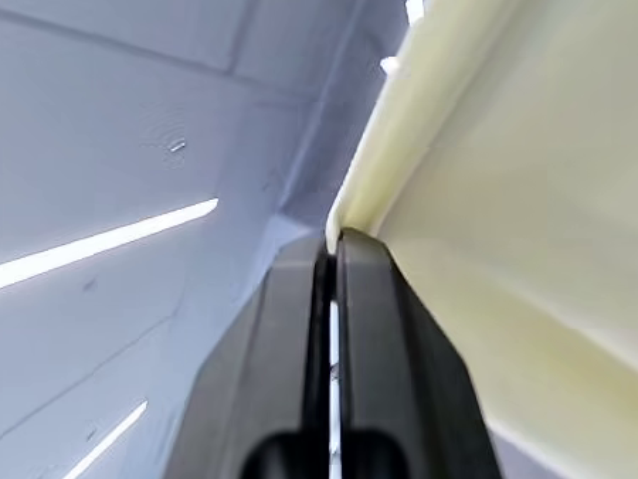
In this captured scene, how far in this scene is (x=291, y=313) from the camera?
68mm

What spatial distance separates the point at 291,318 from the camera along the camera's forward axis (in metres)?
0.067

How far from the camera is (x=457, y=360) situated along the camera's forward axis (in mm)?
62

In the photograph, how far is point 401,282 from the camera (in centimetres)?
7.1

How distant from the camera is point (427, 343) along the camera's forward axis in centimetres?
6.2
